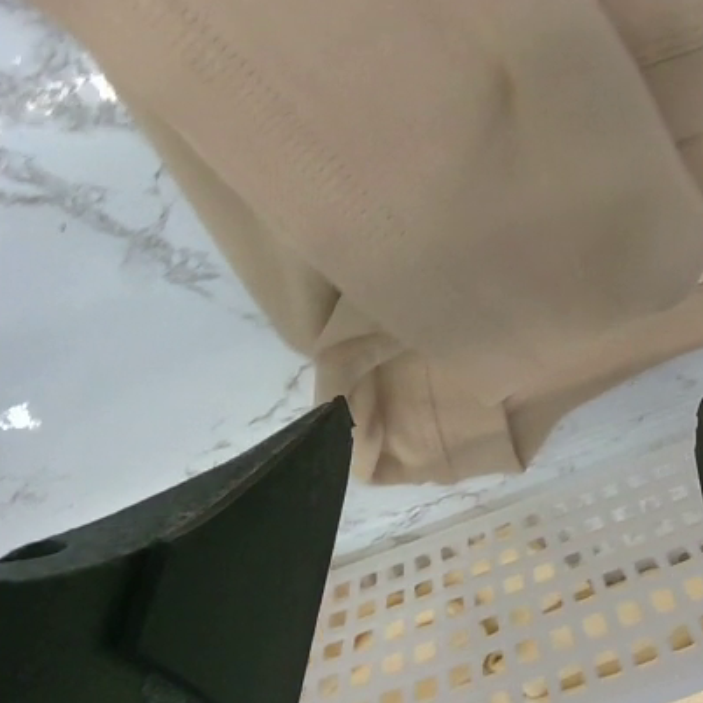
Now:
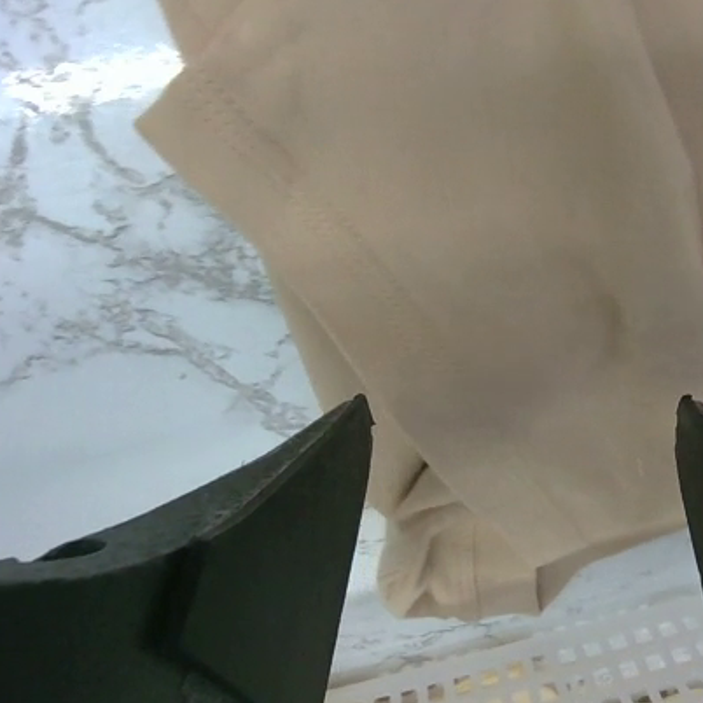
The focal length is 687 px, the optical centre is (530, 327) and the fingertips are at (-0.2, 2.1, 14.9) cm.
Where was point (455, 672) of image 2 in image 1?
[444, 545]
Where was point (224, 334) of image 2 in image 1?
[93, 172]
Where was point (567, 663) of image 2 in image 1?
[565, 533]
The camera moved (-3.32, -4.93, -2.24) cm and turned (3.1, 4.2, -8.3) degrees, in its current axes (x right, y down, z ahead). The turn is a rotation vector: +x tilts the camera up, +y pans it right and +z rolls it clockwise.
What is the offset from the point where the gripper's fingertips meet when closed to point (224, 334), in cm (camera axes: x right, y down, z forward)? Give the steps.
Match in image 1: (93, 172)
Lens distortion: small
Without the rotation = (93, 172) rotated by (-3.1, -4.2, 8.3) degrees = (51, 137)
Shift in y = 137 − 334 = -197 px
Pixels from centre = 137 − 327 = -190 px
Depth = (focal length × move down − pixels from centre × move ahead) ÷ shift = (687 × (-4.93) − (-190) × (-2.24)) ÷ (-197) = (-3386.91 − 425.6) ÷ (-197) = -3812.51 ÷ (-197) = 19.4 cm
Right of the camera = (x − centre x) × depth ÷ focal length = (224 − 530) × 19.4 ÷ 687 = -8.6 cm
Down from the camera = (y − centre y) × depth ÷ focal length = (334 − 327) × 19.4 ÷ 687 = 0.2 cm
Offset = (right, down, depth) − fingertips = (-8.6, 0.2, 19.4) − (-0.2, 2.1, 14.9) = (-8.4, -1.9, 4.5) cm
Would closing now pinch that exact spot? no
